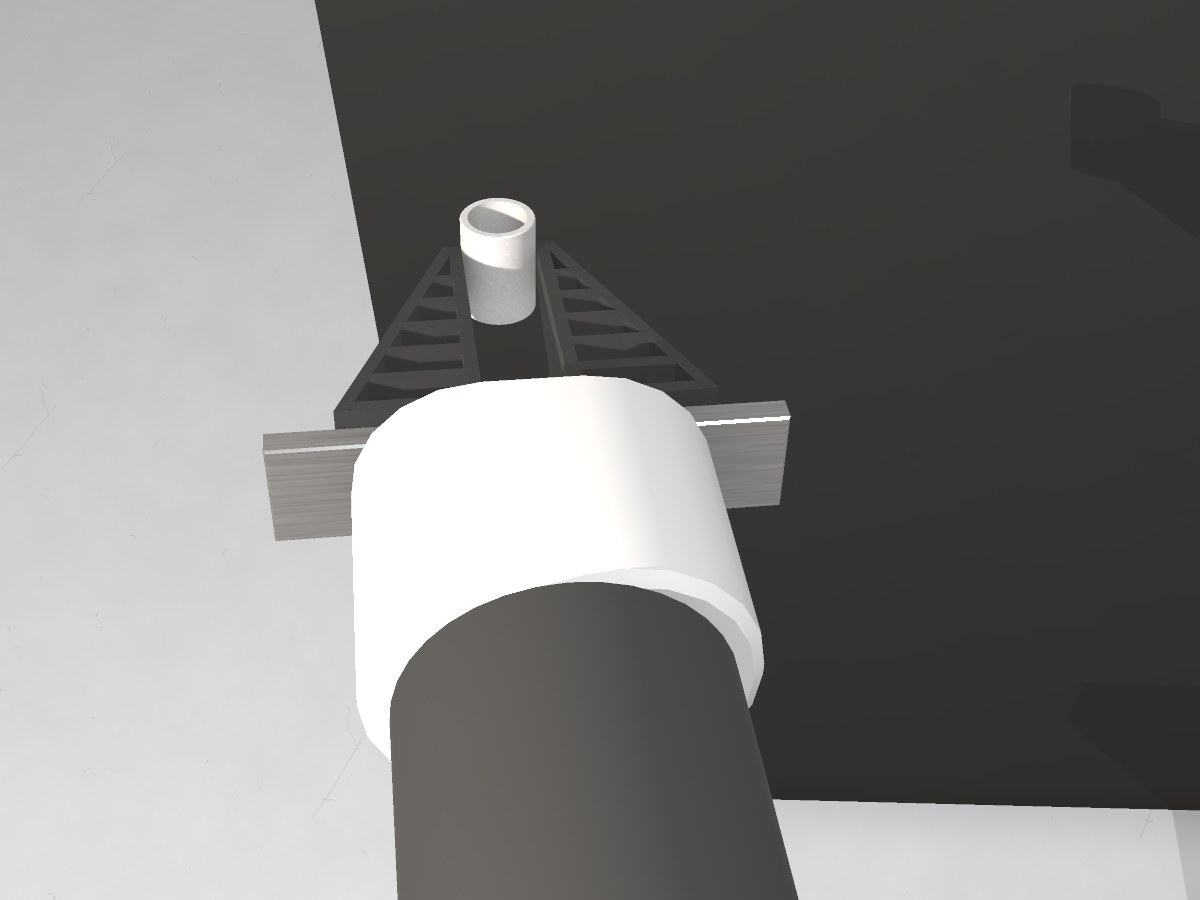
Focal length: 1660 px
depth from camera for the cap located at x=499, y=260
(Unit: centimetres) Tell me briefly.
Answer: The camera is 37.6 cm from the cap located at x=499, y=260.
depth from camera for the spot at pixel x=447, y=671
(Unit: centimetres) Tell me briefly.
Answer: The camera is 25.9 cm from the spot at pixel x=447, y=671.
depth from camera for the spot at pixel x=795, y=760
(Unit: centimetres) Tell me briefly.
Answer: The camera is 110.9 cm from the spot at pixel x=795, y=760.
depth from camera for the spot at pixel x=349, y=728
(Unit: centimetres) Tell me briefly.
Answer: The camera is 119.8 cm from the spot at pixel x=349, y=728.
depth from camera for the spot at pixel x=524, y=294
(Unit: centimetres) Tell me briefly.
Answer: The camera is 38.6 cm from the spot at pixel x=524, y=294.
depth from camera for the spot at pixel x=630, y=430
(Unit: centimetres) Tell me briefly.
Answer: The camera is 29.9 cm from the spot at pixel x=630, y=430.
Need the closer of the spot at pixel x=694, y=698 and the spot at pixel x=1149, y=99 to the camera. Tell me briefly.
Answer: the spot at pixel x=694, y=698
